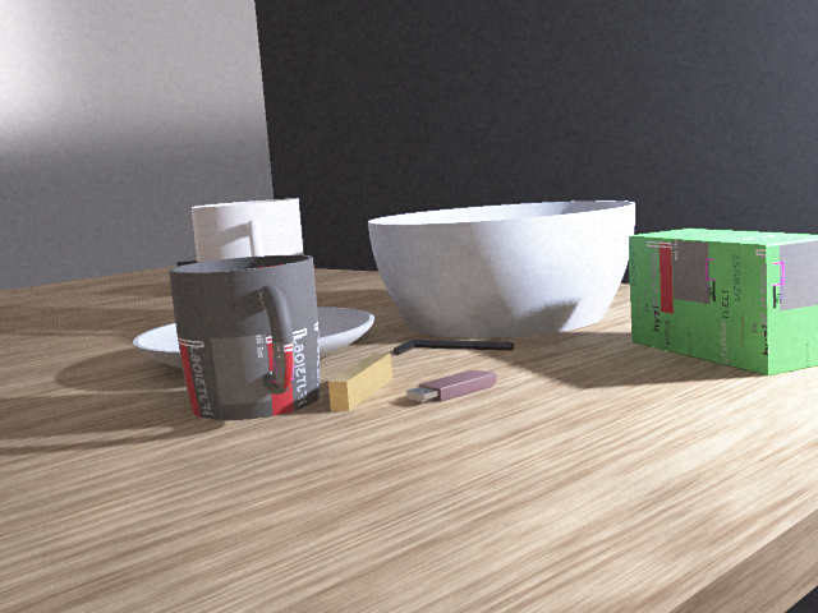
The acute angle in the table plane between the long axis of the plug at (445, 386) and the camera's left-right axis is 40 degrees.
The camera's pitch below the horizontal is 9 degrees.
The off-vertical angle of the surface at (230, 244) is 0 degrees.
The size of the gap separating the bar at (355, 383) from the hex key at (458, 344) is 6.1 centimeters.
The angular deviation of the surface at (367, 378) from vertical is 1 degree.
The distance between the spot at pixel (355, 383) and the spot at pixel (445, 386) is 4.5 centimeters.
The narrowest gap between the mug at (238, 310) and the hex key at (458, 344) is 8.5 centimeters.
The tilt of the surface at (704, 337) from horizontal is 90 degrees.
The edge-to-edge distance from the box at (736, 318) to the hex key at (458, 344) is 7.1 centimeters.
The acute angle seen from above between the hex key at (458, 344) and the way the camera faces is 62 degrees.
